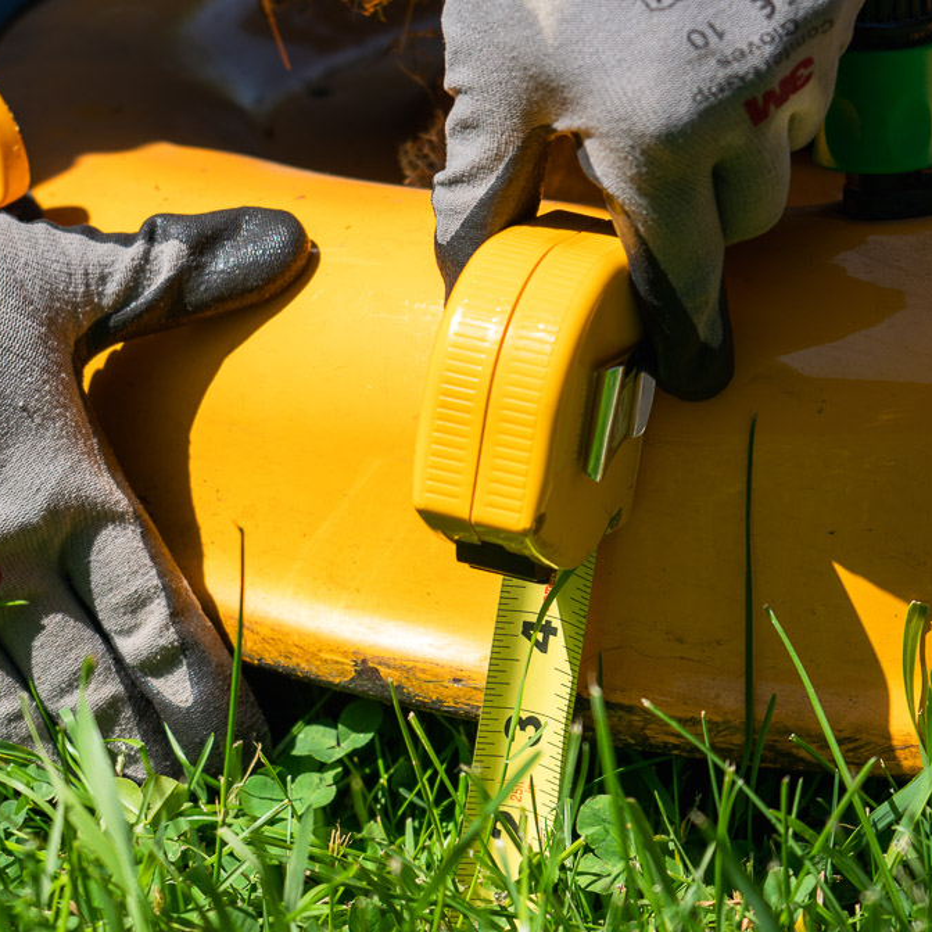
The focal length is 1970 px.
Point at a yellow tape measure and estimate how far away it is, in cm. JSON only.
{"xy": [529, 488], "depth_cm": 40.9}
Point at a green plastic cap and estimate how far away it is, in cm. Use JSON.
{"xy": [888, 111], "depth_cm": 45.5}
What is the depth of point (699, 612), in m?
0.46
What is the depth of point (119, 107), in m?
0.58
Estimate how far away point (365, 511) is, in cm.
48.0
